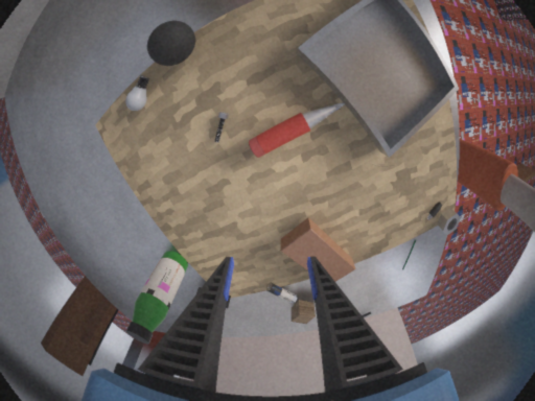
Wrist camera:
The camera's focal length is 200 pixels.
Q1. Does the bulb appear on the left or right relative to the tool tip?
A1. Left

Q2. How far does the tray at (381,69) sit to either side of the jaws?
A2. Right by 4 inches

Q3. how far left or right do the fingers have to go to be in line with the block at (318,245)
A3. Right by 2 inches

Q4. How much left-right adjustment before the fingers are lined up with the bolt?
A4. Left by 2 inches

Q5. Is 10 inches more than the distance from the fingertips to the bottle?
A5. Yes

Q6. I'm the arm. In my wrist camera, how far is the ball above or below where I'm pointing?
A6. Up by 6 inches

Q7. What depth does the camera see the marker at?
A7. 6 inches

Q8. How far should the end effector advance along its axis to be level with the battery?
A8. 3 inches

